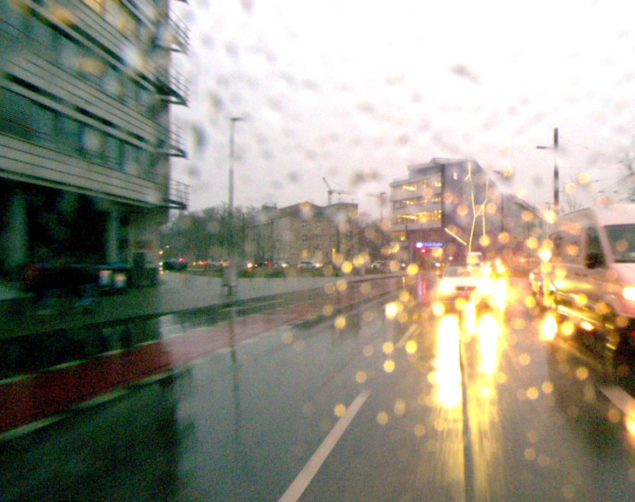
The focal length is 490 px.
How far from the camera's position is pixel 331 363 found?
8.32 metres

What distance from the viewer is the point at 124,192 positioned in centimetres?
2678

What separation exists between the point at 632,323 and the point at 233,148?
22628 mm

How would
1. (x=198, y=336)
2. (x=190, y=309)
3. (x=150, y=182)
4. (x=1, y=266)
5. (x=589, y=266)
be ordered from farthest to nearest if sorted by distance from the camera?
(x=150, y=182), (x=1, y=266), (x=190, y=309), (x=198, y=336), (x=589, y=266)

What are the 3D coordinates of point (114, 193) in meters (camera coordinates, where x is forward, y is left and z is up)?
(26.04, 8.54, 2.56)

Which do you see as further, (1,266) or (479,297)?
(1,266)

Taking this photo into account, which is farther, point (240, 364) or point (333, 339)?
point (333, 339)

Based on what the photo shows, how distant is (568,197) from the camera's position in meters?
25.4

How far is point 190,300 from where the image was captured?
75.2ft

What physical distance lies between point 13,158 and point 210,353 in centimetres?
1376

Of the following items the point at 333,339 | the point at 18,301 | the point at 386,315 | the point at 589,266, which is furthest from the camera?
the point at 18,301

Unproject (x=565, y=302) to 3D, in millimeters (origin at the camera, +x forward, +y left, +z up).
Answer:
(9087, -5072, -1058)

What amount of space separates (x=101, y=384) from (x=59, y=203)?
851 inches

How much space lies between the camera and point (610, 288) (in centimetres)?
667

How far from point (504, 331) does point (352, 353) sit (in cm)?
360

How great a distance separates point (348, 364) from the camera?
8.21 m

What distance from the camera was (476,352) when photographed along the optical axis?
823 cm

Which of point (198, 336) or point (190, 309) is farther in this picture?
point (190, 309)

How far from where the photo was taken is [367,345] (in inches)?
387

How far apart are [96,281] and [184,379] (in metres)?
9.62

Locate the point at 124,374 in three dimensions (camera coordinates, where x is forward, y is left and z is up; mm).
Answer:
(8803, 2772, -1935)

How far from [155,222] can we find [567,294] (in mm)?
28433

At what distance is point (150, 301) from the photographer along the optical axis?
74.2 feet
